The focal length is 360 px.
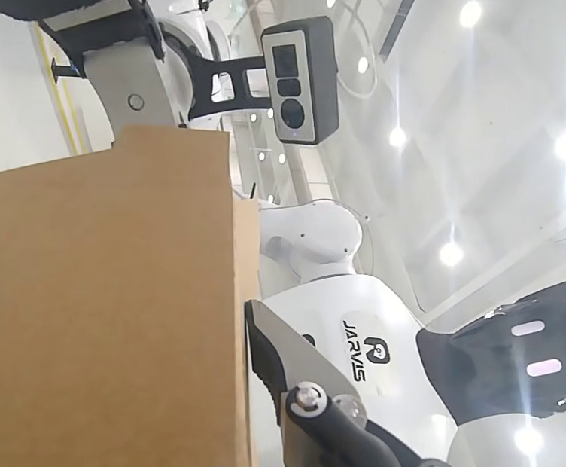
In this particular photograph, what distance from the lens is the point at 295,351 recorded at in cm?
9.6

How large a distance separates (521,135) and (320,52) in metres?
4.919

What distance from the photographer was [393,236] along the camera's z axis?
576.7 centimetres

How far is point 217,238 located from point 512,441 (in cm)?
524.9

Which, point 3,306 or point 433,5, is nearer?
point 3,306

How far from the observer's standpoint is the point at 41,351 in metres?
0.054

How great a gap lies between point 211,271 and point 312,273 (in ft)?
1.639

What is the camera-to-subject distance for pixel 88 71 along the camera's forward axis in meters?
0.200

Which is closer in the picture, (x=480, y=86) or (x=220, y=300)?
(x=220, y=300)

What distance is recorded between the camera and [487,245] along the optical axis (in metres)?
4.647

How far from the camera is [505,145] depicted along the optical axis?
4.401 metres

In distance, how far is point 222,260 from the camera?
0.247 feet

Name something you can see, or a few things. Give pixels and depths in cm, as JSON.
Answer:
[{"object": "carton", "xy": [37, 388], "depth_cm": 4.9}]

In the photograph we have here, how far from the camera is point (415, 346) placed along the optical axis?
43.2cm

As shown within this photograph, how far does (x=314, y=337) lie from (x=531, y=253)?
4.726 m

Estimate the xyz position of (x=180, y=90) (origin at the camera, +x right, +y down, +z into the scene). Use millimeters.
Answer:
(-67, -91, 248)

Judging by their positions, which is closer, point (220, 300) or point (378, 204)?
point (220, 300)

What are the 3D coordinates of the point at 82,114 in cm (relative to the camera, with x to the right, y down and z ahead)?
(-173.8, -103.2, 323.3)
